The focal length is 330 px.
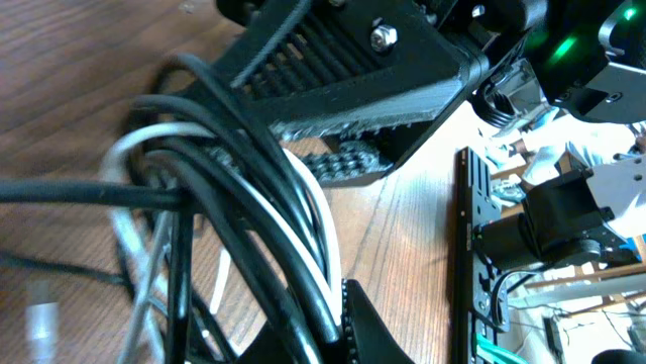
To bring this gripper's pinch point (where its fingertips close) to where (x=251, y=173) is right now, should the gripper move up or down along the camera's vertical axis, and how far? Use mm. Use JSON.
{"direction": "up", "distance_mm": 36}

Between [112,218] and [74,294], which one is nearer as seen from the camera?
[74,294]

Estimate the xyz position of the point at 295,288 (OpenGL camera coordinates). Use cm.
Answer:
(-0.6, -2.1, -6.4)

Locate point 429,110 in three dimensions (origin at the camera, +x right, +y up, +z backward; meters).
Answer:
(0.031, 0.021, -0.098)

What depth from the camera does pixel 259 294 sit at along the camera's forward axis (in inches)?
2.42

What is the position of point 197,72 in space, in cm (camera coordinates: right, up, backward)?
(-3.4, 2.9, -8.6)

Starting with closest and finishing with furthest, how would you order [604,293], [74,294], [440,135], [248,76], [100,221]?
[248,76] < [74,294] < [100,221] < [440,135] < [604,293]

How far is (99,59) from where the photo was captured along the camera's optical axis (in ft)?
0.86

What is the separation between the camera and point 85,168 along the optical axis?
221 mm

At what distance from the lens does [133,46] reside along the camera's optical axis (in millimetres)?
286

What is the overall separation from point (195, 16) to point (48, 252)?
0.884ft

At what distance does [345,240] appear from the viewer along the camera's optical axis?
1.098ft

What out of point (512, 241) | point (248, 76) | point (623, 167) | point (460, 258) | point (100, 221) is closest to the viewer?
point (248, 76)

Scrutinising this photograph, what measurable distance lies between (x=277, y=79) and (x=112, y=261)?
0.18 m

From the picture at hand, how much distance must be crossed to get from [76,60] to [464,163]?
20.73 inches

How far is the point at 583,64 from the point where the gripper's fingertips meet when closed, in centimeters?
16.4

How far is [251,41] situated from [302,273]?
6.7 centimetres

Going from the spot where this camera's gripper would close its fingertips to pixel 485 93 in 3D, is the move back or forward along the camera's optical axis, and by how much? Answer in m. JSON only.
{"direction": "forward", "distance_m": 0.053}

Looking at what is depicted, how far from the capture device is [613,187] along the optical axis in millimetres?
307

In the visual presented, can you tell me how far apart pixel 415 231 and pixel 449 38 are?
0.34 metres

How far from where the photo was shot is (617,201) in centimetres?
30.1

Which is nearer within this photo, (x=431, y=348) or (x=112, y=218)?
(x=112, y=218)

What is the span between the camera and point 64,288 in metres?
0.19

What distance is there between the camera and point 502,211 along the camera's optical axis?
50.7cm

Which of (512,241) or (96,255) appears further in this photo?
(512,241)

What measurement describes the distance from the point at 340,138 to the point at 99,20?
0.27 m

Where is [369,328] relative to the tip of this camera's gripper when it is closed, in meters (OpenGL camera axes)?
(0.010, 0.004, 0.029)
